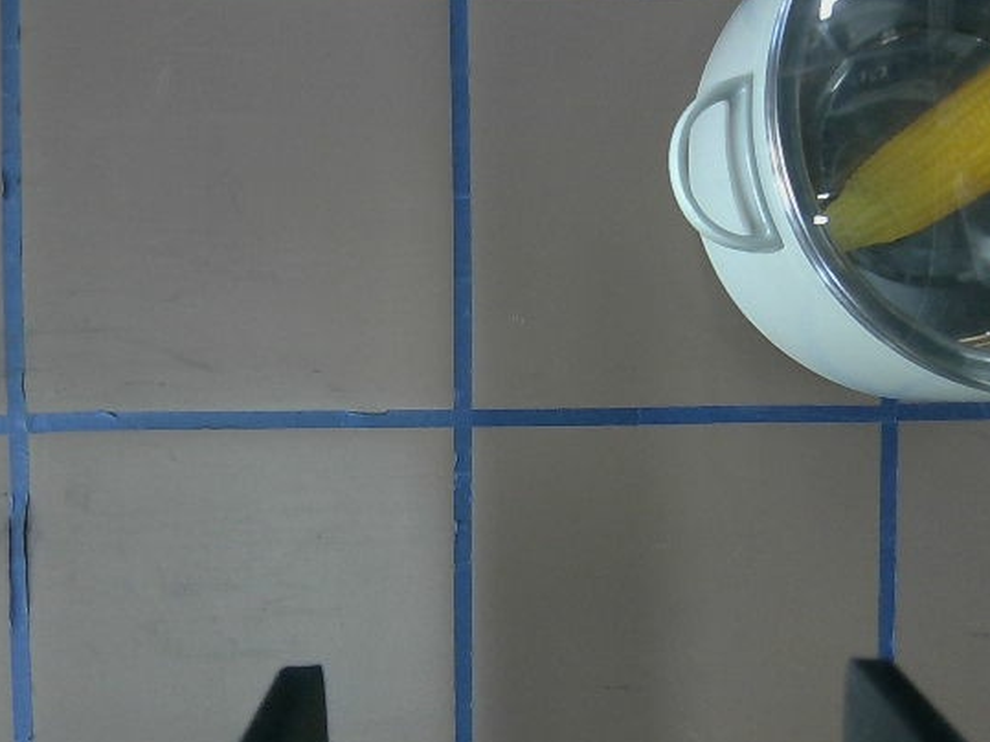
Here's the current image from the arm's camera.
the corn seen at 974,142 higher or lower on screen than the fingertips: higher
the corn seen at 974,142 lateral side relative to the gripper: right
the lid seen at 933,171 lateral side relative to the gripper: right
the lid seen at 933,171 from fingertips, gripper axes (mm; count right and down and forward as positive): [184, -127, 247]
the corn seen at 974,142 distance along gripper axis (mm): 245
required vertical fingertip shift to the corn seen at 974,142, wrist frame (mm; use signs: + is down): -140
